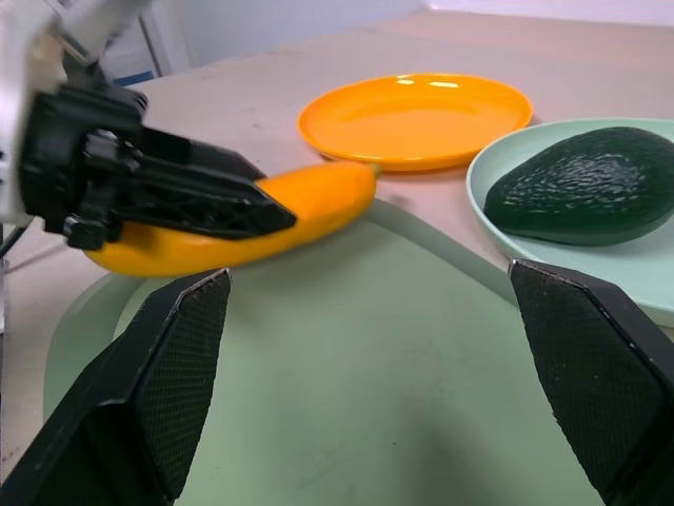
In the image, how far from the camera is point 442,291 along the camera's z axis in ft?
0.668

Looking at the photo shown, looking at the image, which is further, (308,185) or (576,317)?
(308,185)

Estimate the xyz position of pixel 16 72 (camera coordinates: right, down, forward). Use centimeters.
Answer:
(-10.4, -6.0, 13.5)

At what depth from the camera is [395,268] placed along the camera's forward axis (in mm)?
221

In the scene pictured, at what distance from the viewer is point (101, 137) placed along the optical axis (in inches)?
5.83

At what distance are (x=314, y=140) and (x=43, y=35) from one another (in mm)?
228

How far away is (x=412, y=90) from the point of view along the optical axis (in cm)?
43.0

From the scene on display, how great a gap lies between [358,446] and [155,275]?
0.124m

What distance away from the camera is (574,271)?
84mm

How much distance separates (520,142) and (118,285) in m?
0.273

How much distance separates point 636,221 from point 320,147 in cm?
21.7

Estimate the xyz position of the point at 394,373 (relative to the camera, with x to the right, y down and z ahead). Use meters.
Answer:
(0.026, 0.050, 0.172)

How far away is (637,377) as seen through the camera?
6.1cm

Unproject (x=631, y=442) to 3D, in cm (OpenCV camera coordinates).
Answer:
(4.5, 2.8, 6.2)

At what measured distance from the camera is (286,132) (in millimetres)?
396

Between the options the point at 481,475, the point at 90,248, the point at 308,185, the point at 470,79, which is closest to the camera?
the point at 481,475

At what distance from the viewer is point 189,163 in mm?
219

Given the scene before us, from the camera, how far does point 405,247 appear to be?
0.761 feet

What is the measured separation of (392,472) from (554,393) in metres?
0.078

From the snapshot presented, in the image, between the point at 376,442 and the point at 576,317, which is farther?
the point at 376,442

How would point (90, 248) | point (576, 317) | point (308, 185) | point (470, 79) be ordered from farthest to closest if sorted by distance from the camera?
point (470, 79)
point (308, 185)
point (90, 248)
point (576, 317)

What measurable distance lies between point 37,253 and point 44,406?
0.147 meters
